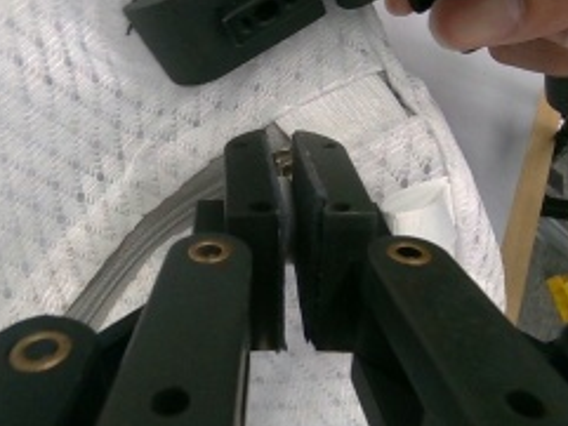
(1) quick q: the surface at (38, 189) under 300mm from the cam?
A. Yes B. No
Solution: A
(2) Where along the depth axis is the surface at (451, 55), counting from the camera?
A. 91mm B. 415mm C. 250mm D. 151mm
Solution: C
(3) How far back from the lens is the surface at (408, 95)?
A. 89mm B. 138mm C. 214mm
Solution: B
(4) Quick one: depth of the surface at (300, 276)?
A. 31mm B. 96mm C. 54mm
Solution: B
